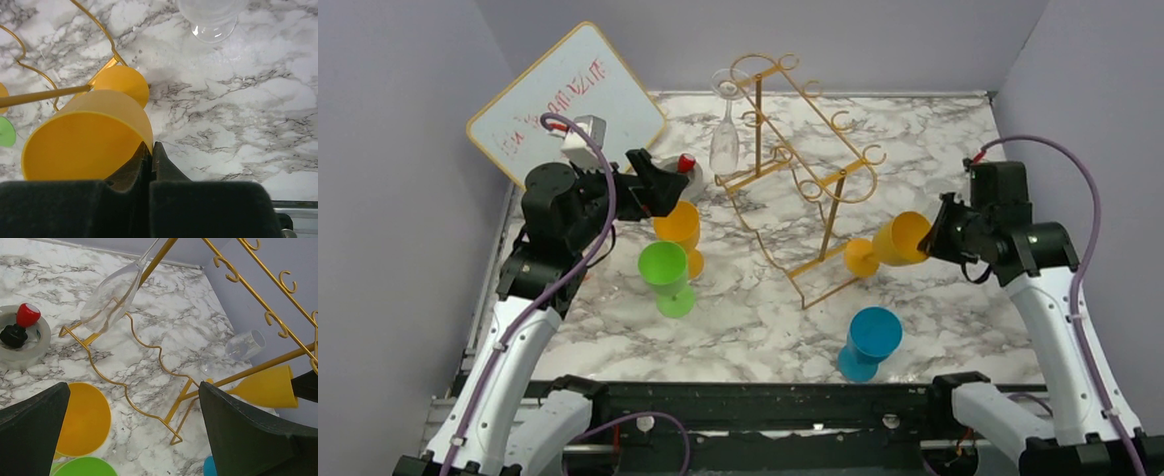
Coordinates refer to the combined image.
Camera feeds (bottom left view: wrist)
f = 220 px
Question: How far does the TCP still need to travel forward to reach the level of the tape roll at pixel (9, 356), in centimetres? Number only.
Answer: 15.0

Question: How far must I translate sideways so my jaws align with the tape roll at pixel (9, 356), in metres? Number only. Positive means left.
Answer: 0.213

